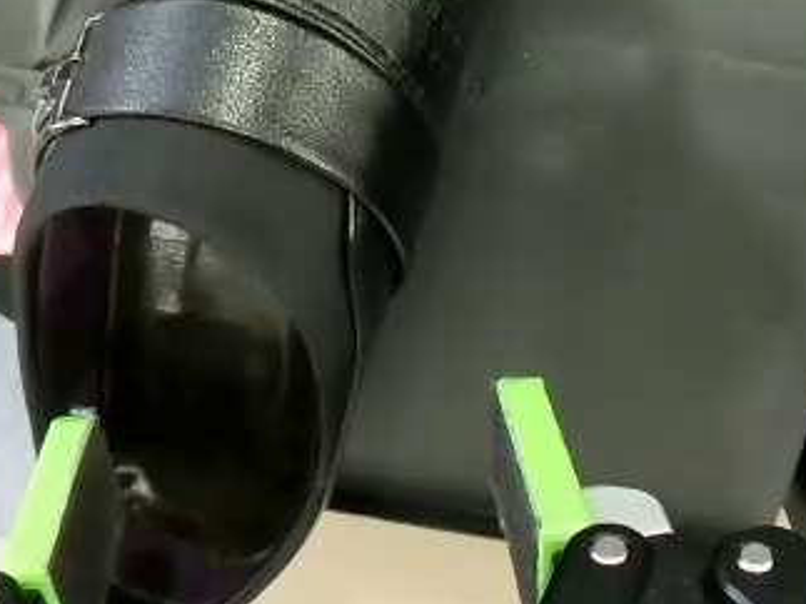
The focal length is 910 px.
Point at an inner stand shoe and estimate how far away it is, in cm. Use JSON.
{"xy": [238, 126], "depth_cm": 14.1}
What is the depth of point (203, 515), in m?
0.202
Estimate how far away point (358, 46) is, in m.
0.151
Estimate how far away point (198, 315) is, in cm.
21.0
